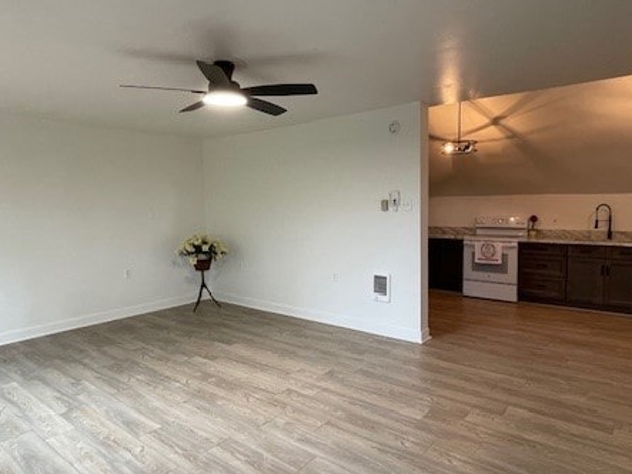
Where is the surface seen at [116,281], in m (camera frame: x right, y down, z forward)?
(-2.61, 0.59, 5.35)

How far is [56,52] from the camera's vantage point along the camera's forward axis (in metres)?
2.66

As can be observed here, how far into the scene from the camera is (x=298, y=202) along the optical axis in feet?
16.8

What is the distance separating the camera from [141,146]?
551cm

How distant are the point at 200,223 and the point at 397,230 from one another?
3.36 metres

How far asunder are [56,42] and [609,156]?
5.77 m

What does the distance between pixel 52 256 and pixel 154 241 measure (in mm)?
1253

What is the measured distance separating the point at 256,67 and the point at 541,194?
4.96 metres

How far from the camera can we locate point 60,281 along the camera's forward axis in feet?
15.9

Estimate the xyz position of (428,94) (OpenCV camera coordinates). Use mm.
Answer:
(1060, -1329, 3714)

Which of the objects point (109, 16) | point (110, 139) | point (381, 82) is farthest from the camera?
point (110, 139)

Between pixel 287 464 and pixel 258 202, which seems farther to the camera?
pixel 258 202

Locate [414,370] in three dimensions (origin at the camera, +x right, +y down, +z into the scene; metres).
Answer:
(0.86, 1.16, 3.45)

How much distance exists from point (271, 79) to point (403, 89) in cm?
117

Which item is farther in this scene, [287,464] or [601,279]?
[601,279]

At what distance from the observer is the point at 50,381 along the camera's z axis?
3.44 m

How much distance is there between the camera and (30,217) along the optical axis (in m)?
4.62

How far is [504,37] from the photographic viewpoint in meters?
2.42

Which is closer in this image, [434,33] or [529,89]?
[434,33]

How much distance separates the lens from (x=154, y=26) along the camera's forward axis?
228cm

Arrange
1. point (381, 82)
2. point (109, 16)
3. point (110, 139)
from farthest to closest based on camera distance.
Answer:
point (110, 139)
point (381, 82)
point (109, 16)

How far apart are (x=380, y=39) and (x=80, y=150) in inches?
162

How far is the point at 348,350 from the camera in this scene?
157 inches
